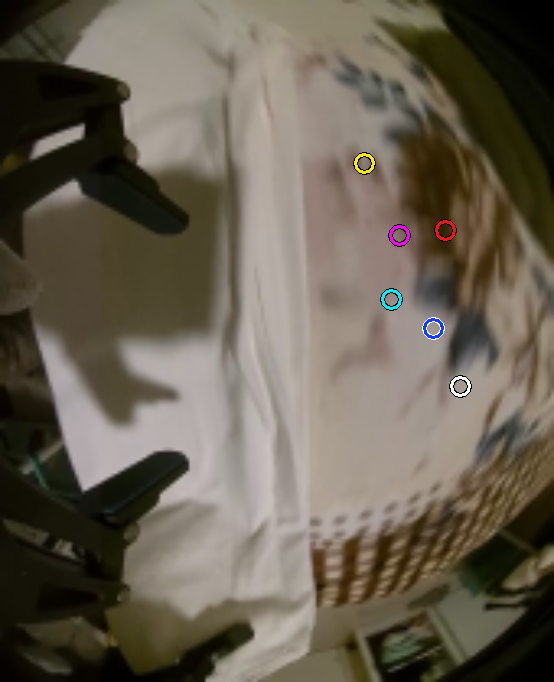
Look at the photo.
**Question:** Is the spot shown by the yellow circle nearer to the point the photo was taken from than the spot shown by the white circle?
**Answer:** yes

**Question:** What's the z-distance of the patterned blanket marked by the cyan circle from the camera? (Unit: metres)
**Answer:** 0.164 m

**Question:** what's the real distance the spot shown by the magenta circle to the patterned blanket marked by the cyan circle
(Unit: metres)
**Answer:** 0.047 m

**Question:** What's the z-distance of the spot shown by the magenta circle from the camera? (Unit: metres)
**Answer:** 0.157 m

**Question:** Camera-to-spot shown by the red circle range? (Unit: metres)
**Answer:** 0.156 m

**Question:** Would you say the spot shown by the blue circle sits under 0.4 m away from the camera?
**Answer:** yes

